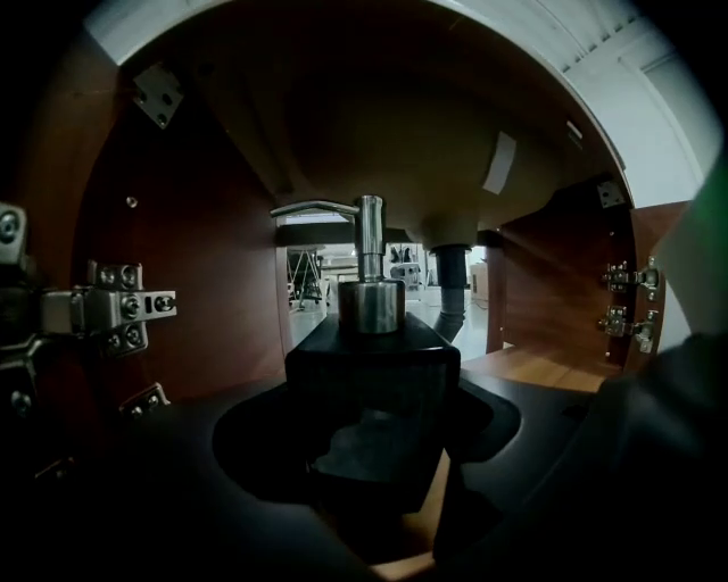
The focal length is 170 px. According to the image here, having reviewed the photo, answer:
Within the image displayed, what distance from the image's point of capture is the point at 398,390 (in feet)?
0.237

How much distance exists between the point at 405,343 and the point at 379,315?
0.022m

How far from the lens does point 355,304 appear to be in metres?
0.095

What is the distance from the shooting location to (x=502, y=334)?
40.4cm

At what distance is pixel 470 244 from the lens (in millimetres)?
196

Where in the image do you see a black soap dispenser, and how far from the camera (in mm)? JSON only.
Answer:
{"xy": [370, 375], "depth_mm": 74}

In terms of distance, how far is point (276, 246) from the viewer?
31.6cm

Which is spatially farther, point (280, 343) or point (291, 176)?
point (280, 343)

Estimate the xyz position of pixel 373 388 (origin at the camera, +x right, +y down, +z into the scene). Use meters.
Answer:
(0.003, 0.046, 0.073)

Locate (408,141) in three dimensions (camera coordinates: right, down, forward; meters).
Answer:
(0.034, -0.120, 0.114)

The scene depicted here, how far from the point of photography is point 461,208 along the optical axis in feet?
0.561

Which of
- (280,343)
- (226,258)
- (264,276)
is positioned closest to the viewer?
(226,258)

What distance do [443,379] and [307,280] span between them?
2043mm

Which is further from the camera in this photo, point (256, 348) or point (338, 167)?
point (256, 348)

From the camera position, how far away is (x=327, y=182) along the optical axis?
169mm

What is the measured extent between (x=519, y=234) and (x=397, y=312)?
0.454 meters

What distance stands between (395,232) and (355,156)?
22.3cm

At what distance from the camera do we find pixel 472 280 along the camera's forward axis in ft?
7.259
